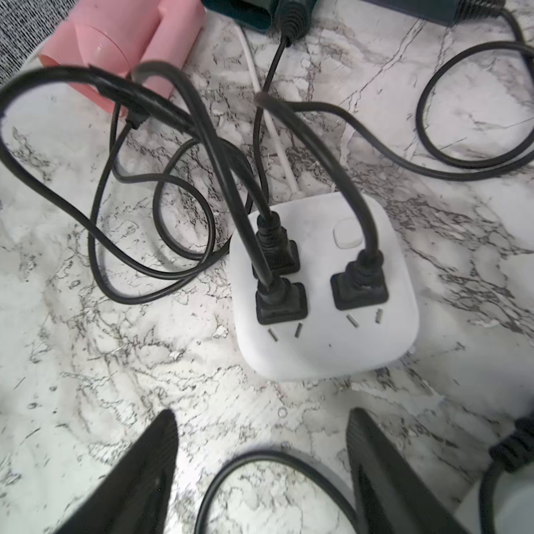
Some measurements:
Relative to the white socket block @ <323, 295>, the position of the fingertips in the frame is lower.
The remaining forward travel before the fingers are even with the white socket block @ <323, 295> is 75 mm.
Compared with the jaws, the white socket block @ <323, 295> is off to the right.
